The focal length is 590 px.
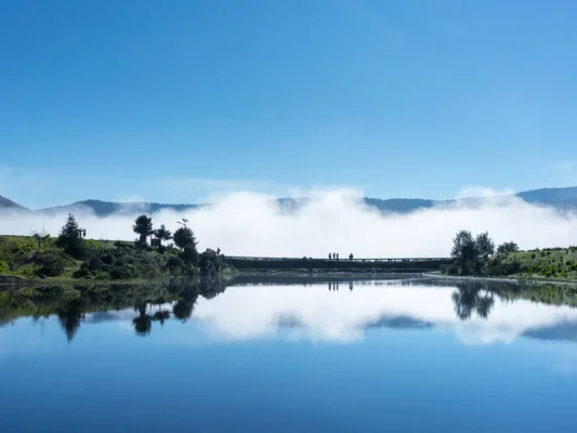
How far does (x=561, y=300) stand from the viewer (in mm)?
61197

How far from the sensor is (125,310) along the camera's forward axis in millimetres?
51188

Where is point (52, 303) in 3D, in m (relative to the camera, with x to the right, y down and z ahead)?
(-22.28, 8.21, 56.15)

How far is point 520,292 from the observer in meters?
75.8

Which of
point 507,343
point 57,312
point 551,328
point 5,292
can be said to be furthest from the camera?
point 5,292

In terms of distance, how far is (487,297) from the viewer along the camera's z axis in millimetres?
68730

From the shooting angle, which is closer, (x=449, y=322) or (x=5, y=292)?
(x=449, y=322)

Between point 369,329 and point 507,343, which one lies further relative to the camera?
point 369,329

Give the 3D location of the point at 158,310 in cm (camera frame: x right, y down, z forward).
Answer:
(-1130, 814, 5170)

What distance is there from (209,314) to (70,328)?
12.5m

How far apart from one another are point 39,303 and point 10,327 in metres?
18.2

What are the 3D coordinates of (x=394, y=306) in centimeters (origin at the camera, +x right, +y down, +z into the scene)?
(1000, 850, 5581)

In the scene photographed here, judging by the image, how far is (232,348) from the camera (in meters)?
31.0

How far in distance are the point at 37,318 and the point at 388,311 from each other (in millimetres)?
28130

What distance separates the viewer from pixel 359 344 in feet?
105

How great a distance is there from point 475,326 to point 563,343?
8.65 metres

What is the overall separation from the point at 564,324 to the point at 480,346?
1246 centimetres

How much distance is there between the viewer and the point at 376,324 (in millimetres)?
41713

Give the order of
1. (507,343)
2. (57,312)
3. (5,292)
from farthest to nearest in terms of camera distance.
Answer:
(5,292)
(57,312)
(507,343)

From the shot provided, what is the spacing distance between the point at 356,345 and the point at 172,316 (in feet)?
64.9

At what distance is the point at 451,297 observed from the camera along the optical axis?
68694mm

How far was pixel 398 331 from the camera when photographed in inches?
1483

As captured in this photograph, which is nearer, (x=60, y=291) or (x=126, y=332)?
(x=126, y=332)
